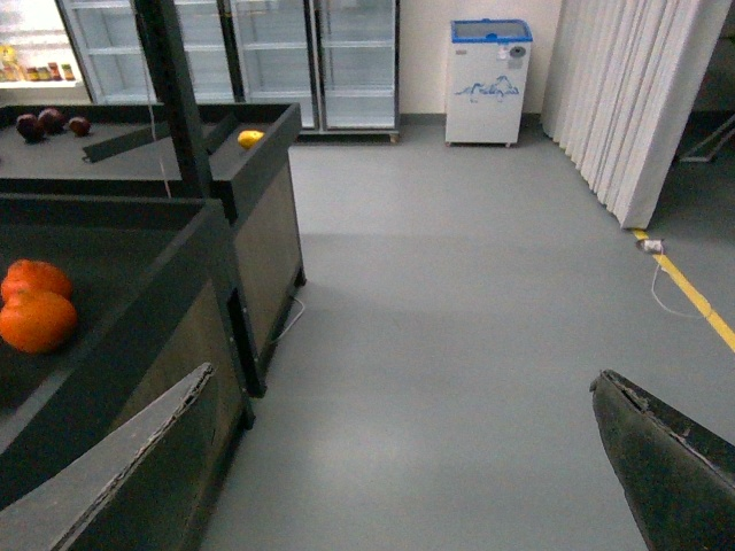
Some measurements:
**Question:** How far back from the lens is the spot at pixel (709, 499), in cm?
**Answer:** 7.0 cm

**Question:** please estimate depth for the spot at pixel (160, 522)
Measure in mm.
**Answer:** 78 mm

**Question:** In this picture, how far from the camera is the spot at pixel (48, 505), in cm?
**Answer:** 6.1 cm

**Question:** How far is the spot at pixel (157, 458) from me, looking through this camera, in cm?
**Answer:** 7.5 cm

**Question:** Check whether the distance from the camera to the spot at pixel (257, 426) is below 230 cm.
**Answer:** Yes

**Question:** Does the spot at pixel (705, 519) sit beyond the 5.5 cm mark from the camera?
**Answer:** Yes

